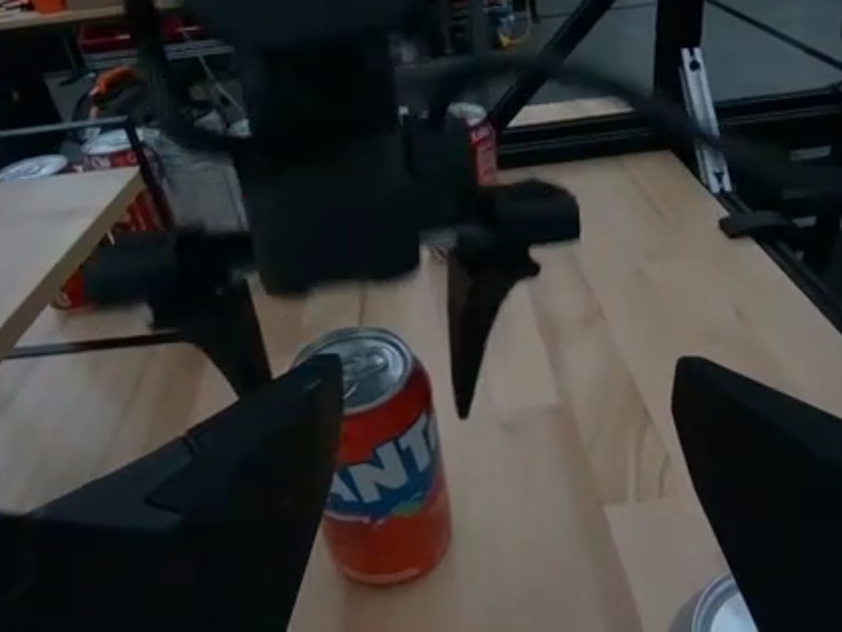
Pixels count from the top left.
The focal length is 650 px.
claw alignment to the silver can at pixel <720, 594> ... 0.065 metres to the right / 0.092 metres down.
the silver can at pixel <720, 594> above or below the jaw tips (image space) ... Below.
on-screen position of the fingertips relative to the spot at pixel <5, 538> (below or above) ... Above.
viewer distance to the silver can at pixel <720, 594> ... 0.183 metres.
